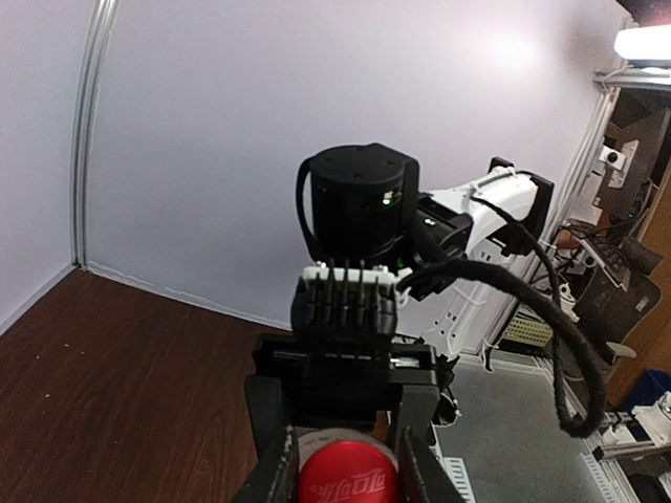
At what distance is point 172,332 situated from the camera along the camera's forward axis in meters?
0.591

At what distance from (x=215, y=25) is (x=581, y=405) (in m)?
1.203

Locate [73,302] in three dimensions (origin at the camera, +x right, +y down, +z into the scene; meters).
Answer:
(-0.528, 0.078, 0.547)

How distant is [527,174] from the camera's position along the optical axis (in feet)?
1.344

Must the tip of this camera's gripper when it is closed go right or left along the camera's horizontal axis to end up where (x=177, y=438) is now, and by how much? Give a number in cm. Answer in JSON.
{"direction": "left", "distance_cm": 23.3}

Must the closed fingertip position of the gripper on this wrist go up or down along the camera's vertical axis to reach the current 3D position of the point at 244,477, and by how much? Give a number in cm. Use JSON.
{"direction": "down", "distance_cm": 23.3}

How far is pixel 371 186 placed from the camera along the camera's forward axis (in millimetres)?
186

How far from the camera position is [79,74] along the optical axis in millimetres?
492

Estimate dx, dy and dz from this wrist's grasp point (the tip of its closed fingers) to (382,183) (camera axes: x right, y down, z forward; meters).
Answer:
(0.019, -0.095, 0.094)

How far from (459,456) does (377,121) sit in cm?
61.2

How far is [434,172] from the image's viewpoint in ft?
2.110

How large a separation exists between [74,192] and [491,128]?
87.2 centimetres

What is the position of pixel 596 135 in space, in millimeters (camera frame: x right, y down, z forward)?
(534, -269, 588)

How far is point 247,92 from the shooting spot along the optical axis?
570 mm

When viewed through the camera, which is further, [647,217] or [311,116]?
[647,217]

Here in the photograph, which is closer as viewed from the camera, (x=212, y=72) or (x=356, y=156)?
(x=356, y=156)

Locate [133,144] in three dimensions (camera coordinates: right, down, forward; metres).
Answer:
(-0.423, -0.237, 0.595)

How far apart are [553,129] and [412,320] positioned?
48.7cm

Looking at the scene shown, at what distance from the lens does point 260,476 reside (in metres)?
0.067

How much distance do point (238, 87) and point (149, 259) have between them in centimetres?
41.4

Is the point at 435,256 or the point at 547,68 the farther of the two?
the point at 547,68

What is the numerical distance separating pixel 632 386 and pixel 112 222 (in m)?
3.061

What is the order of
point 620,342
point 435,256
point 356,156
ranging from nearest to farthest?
point 356,156
point 435,256
point 620,342

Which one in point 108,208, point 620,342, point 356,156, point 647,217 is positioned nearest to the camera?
point 356,156

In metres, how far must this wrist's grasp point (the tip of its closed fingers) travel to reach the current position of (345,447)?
0.008

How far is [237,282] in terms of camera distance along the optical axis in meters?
0.728

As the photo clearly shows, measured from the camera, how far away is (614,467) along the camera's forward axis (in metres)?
0.548
